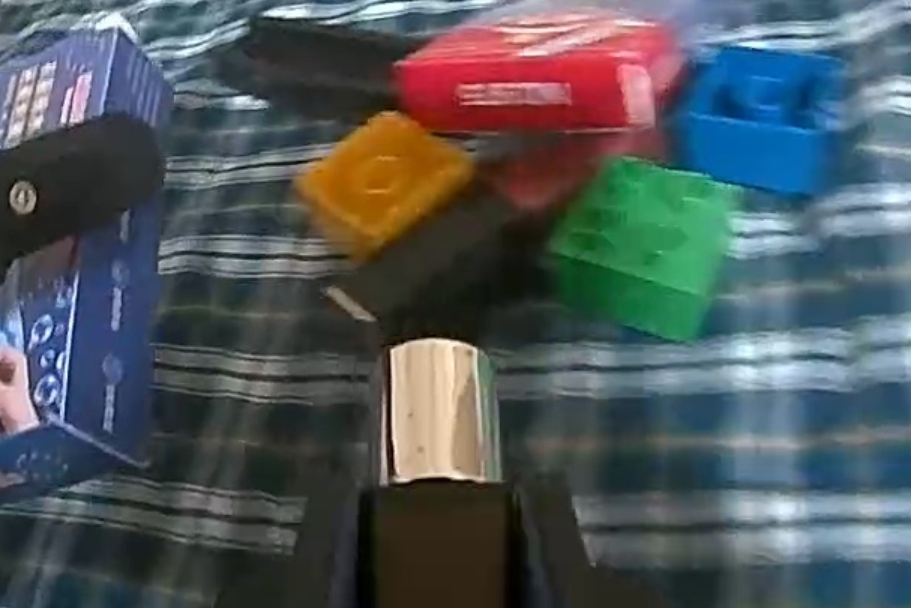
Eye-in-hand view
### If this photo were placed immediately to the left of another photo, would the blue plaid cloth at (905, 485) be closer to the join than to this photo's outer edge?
yes

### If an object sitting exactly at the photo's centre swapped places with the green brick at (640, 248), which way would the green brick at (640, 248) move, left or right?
left

